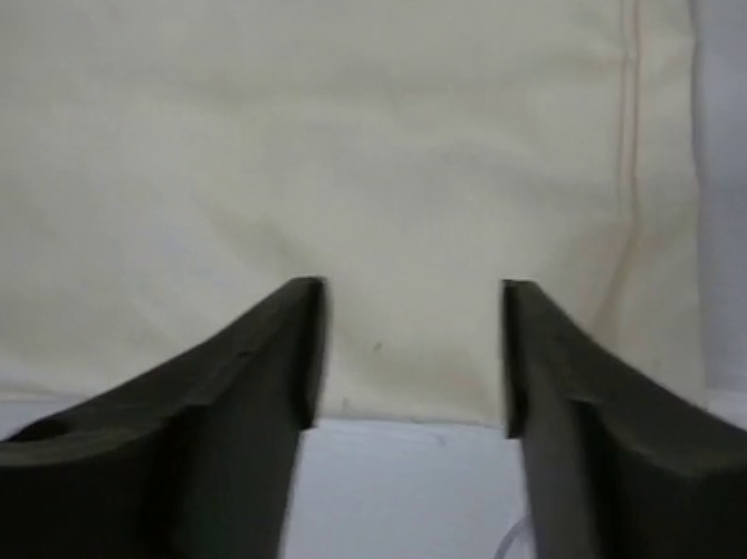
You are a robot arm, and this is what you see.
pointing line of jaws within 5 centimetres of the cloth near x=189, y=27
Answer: no
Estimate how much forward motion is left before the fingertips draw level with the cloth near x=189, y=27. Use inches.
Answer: About 6.2 inches.
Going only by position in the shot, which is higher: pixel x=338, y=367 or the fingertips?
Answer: The fingertips.
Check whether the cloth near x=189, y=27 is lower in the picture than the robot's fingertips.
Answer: No.
